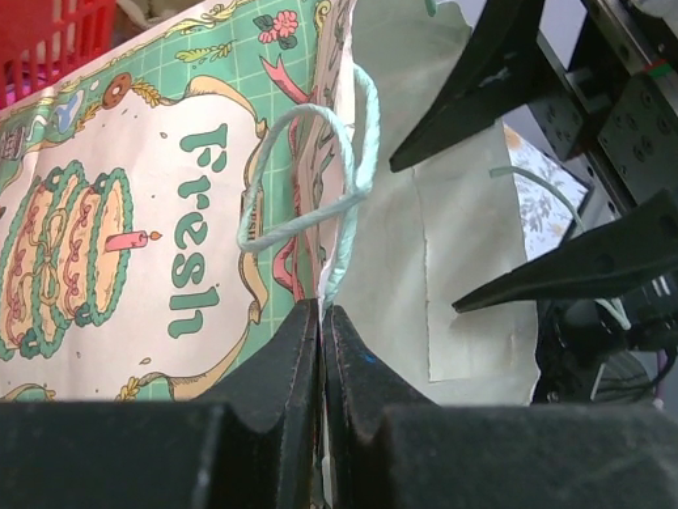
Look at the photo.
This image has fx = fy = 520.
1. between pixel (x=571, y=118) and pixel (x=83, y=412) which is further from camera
pixel (x=571, y=118)
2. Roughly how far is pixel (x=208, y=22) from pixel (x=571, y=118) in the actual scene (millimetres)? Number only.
165
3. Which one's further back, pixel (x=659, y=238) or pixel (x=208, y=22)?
pixel (x=208, y=22)
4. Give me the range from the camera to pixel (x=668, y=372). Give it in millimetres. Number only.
514
